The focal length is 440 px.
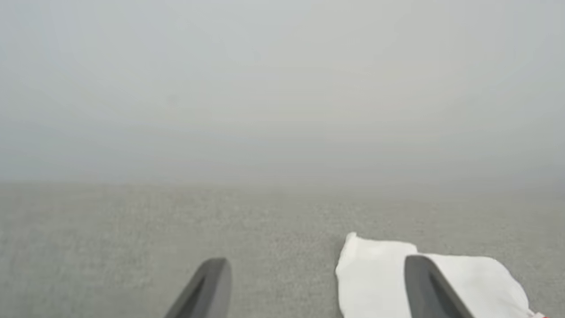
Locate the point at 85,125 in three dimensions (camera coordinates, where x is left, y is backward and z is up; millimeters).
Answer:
(190, -452, 33)

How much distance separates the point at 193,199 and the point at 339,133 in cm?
21.2

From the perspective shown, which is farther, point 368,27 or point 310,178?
point 310,178

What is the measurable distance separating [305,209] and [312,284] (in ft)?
0.235

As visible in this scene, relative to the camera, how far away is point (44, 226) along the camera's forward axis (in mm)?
297

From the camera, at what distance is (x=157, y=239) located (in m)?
0.302

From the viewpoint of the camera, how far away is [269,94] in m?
0.453

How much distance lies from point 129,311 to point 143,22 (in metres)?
0.247

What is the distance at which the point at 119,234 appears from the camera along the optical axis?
0.300 metres

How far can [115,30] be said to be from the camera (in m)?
0.395

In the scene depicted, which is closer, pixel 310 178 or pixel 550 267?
pixel 550 267

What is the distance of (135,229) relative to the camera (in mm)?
306

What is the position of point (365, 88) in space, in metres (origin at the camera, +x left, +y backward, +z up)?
(-0.089, -0.458, 0.074)

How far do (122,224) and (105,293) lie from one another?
0.058 metres

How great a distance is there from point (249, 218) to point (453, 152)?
1.045 feet

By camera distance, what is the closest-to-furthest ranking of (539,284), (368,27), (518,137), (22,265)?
1. (22,265)
2. (539,284)
3. (368,27)
4. (518,137)

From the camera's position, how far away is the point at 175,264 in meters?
0.288

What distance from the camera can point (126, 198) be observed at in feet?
1.078

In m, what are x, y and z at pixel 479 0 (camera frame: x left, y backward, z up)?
(-0.186, -0.407, 0.150)

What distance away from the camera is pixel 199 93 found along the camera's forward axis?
44.3cm

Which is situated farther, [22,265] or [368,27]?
[368,27]

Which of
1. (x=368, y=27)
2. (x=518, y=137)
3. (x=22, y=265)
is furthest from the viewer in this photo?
(x=518, y=137)

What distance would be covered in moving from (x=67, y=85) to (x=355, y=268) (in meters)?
0.309
